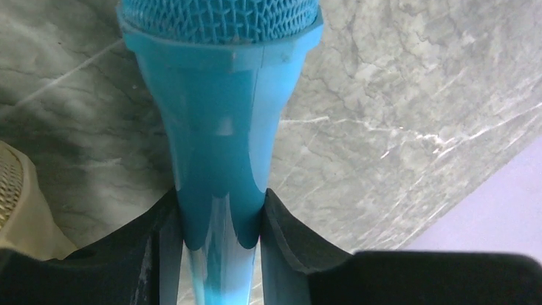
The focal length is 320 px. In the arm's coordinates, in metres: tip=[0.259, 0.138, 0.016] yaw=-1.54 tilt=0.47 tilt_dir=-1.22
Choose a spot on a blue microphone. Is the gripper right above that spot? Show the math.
Blue microphone: pixel (222, 88)
Spot straight below the gripper: (222, 193)
Gap right in the picture ~ -0.010 m
Gap up in the picture ~ 0.073 m
Picture right, in the arm's axes = (cos(yaw), sin(yaw)) = (cos(-1.54), sin(-1.54)) = (0.031, -1.000)
Picture up, in the arm's axes = (-sin(yaw), cos(yaw)) = (1.000, 0.031)
Move = gap right * picture right + gap up * picture up = -0.010 * (0.031, -1.000) + 0.073 * (1.000, 0.031) = (0.073, 0.012) m
Goal = tip + move = (0.259, 0.138) + (0.073, 0.012) = (0.332, 0.150) m
Length of the move = sqrt(0.073**2 + 0.012**2) = 0.074 m
Lined up (within 0.02 m)? 0.074 >= 0.02, so no
